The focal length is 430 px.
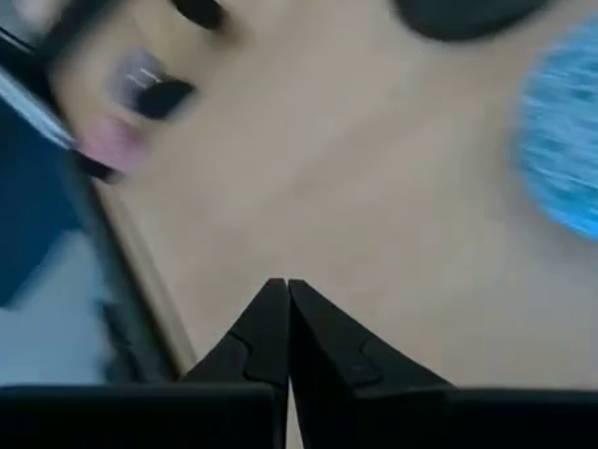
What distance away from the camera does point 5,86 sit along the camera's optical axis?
1.543ft

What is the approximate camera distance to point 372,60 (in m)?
0.190

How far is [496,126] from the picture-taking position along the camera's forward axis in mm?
165

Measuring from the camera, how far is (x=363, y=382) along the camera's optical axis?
0.198ft

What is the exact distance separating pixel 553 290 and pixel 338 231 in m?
0.076

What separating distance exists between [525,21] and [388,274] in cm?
10.7

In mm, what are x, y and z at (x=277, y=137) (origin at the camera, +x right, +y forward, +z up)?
(-11, 202, 41)

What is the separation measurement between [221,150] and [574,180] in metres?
0.148

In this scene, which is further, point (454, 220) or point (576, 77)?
point (454, 220)

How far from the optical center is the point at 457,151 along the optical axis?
0.551ft

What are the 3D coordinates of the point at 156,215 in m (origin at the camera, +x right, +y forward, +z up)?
(-0.076, 0.220, 0.005)

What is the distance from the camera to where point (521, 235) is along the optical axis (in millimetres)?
154

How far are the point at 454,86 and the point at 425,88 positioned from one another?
0.011m

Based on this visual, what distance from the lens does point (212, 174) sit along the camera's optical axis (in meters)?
0.212

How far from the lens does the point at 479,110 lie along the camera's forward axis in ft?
0.552

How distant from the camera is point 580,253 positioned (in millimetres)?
146

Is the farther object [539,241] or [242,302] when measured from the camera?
[242,302]

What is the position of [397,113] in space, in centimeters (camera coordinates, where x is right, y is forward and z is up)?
(4.0, 18.1, 4.6)

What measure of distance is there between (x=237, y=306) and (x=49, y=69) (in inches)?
20.65

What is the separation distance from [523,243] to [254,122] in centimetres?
12.5

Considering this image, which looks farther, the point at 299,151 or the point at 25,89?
the point at 25,89

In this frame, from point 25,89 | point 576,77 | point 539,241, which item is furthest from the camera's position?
point 25,89

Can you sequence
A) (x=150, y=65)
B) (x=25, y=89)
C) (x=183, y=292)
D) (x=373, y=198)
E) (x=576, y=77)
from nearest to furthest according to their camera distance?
(x=576, y=77)
(x=373, y=198)
(x=183, y=292)
(x=150, y=65)
(x=25, y=89)
